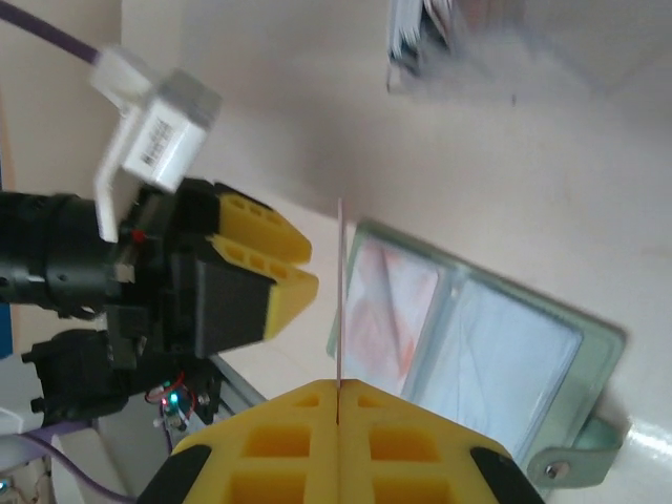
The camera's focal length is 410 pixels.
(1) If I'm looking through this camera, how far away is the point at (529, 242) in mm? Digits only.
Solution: 204
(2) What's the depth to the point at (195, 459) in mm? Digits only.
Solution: 60
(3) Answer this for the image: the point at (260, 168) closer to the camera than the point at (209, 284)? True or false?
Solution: False
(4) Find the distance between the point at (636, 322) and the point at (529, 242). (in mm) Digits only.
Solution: 56
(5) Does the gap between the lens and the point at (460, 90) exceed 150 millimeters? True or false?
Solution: True
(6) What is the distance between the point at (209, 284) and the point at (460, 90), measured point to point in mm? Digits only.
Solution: 165
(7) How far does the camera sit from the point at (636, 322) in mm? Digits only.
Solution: 175
